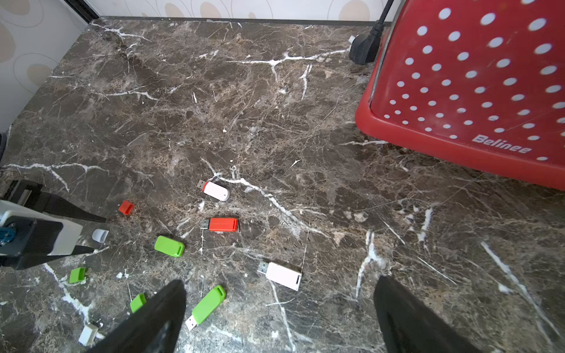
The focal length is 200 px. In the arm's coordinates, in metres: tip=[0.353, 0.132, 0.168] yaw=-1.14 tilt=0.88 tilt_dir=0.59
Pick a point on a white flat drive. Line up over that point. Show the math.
White flat drive: pixel (283, 275)
Where the gripper would land: (307, 274)
Gap right in the image: about -0.028 m
Gap up in the image: about -0.001 m
Image right, in the arm's axes = (cos(yaw), sin(yaw)) = (cos(-1.14), sin(-1.14)) = (0.418, -0.909)
Image up, in the arm's axes = (-sin(yaw), cos(yaw)) = (0.909, 0.418)
Move = gap right * image right + gap up * image up = -0.028 * (0.418, -0.909) + (-0.001) * (0.909, 0.418) = (-0.013, 0.025) m
New position = tip + move = (0.353, 0.132) + (-0.013, 0.025) = (0.340, 0.157) m
Length of the move = sqrt((-0.013)^2 + 0.025^2) = 0.028 m
Lined up before moving (within 0.02 m)? 0.028 >= 0.02, so no
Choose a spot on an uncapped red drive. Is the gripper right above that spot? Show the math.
Uncapped red drive: pixel (222, 224)
Where the gripper would land: (307, 274)
Gap right in the image: about -0.112 m
Gap up in the image: about 0.057 m
Image right, in the arm's axes = (cos(yaw), sin(yaw)) = (cos(-1.14), sin(-1.14)) = (0.418, -0.909)
Image up, in the arm's axes = (-sin(yaw), cos(yaw)) = (0.909, 0.418)
Move = gap right * image right + gap up * image up = -0.112 * (0.418, -0.909) + 0.057 * (0.909, 0.418) = (0.005, 0.126) m
New position = tip + move = (0.353, 0.132) + (0.005, 0.126) = (0.358, 0.258) m
Length of the move = sqrt(0.005^2 + 0.126^2) = 0.126 m
Lined up (within 0.02 m)? 0.126 >= 0.02, so no
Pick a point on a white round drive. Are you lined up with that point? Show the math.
White round drive: pixel (217, 190)
Where the gripper would land: (307, 274)
Gap right in the image: about -0.128 m
Gap up in the image: about 0.104 m
Image right, in the arm's axes = (cos(yaw), sin(yaw)) = (cos(-1.14), sin(-1.14)) = (0.418, -0.909)
Image up, in the arm's axes = (-sin(yaw), cos(yaw)) = (0.909, 0.418)
Move = gap right * image right + gap up * image up = -0.128 * (0.418, -0.909) + 0.104 * (0.909, 0.418) = (0.041, 0.160) m
New position = tip + move = (0.353, 0.132) + (0.041, 0.160) = (0.394, 0.292) m
Length of the move = sqrt(0.041^2 + 0.160^2) = 0.165 m
Lined up (within 0.02 m)? 0.165 >= 0.02, so no
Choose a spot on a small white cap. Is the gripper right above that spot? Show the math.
Small white cap: pixel (87, 334)
Where the gripper would land: (307, 274)
Gap right in the image: about -0.293 m
Gap up in the image: about -0.072 m
Image right, in the arm's axes = (cos(yaw), sin(yaw)) = (cos(-1.14), sin(-1.14)) = (0.418, -0.909)
Image up, in the arm's axes = (-sin(yaw), cos(yaw)) = (0.909, 0.418)
Move = gap right * image right + gap up * image up = -0.293 * (0.418, -0.909) + (-0.072) * (0.909, 0.418) = (-0.188, 0.236) m
New position = tip + move = (0.353, 0.132) + (-0.188, 0.236) = (0.165, 0.368) m
Length of the move = sqrt((-0.188)^2 + 0.236^2) = 0.302 m
Lined up (within 0.02 m)? 0.302 >= 0.02, so no
